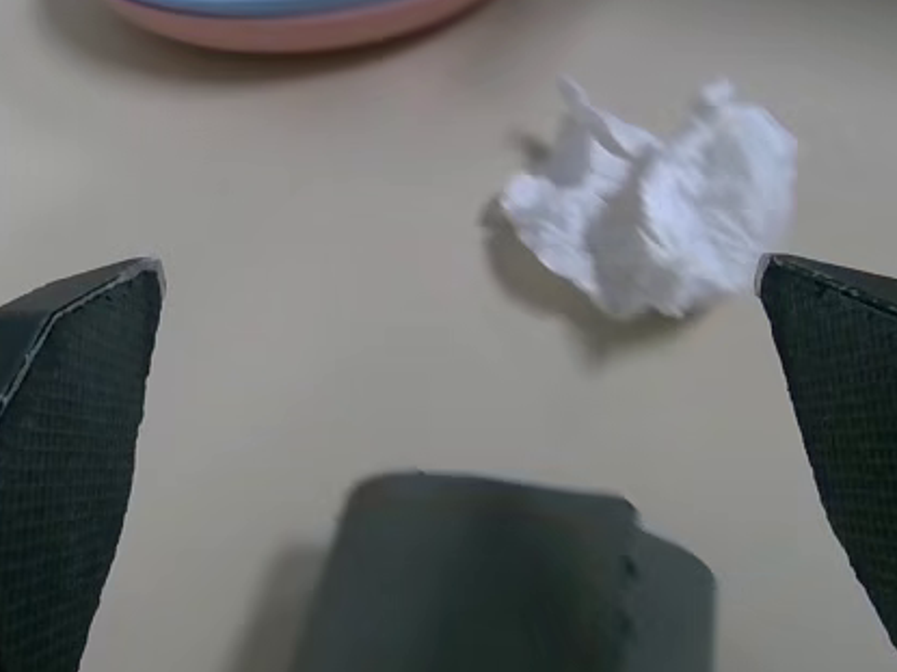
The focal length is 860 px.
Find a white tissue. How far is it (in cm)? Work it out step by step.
Location: (658, 225)
Edge pixels: (500, 198), (792, 202)
Size in the image = √((792 - 500)² + (202 - 198)²) = 292 px
Physical size ≈ 7.0 cm
Distance = focal length · physical size / size in the image = 860 · 7.0 / 292 = 20.6 cm
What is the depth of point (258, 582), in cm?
16.0
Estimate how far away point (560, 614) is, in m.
0.12
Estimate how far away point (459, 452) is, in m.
0.18
